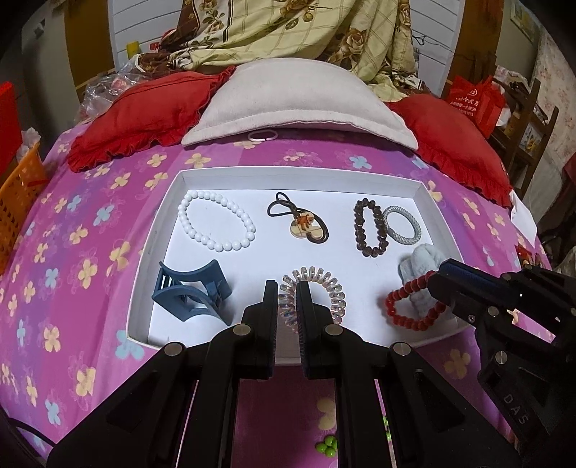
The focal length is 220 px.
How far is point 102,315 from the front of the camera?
0.548 ft

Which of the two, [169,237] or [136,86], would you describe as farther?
[136,86]

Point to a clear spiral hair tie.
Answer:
(332, 289)

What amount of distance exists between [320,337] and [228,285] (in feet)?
0.409

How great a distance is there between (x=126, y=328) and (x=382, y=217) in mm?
299

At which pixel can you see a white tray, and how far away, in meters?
(427,210), 0.264 meters

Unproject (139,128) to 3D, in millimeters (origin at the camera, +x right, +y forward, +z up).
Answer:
(-283, 327, 209)

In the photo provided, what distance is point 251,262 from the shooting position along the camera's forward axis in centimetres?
22.0

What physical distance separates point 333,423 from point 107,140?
1.865 feet

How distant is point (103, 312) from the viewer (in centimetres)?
16.9

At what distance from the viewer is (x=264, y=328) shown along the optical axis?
82mm

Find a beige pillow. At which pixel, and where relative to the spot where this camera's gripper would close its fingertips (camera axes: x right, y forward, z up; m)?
(298, 98), offset (0.023, 0.187, 0.262)

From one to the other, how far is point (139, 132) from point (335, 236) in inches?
15.96

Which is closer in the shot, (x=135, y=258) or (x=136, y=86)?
(x=135, y=258)

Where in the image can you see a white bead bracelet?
(215, 224)

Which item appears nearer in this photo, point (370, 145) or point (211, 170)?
point (211, 170)

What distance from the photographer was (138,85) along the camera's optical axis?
13.67 inches

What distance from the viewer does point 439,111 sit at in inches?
14.99

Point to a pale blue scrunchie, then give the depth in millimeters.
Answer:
(419, 264), 188 millimeters

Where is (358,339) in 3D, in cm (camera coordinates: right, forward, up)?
(2.7, 7.2, -3.8)

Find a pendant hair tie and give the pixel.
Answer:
[302,224]

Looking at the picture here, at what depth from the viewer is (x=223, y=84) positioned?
35.1cm

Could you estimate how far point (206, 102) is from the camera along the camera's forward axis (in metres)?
0.332
